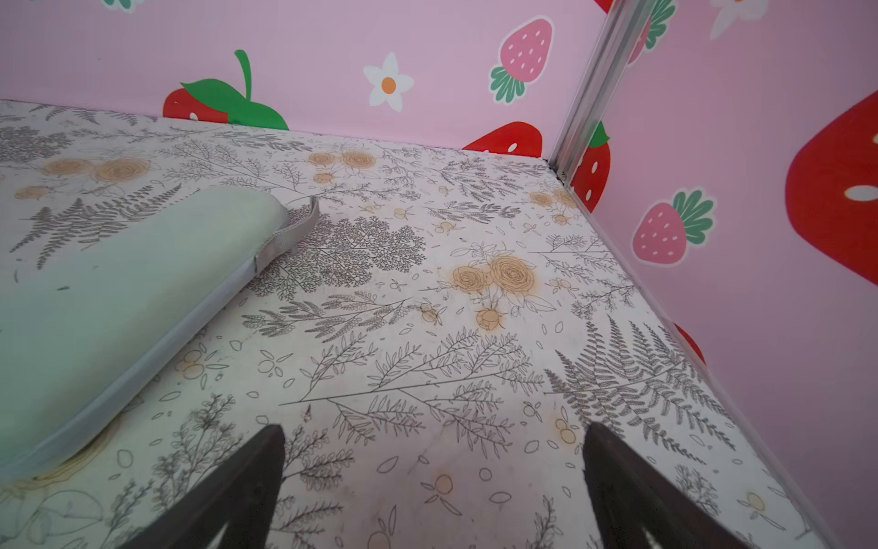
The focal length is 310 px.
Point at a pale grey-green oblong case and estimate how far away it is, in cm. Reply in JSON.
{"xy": [99, 321], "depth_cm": 13.6}
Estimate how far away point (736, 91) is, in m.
0.27
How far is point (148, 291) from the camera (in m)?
0.15
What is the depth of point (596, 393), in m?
0.20
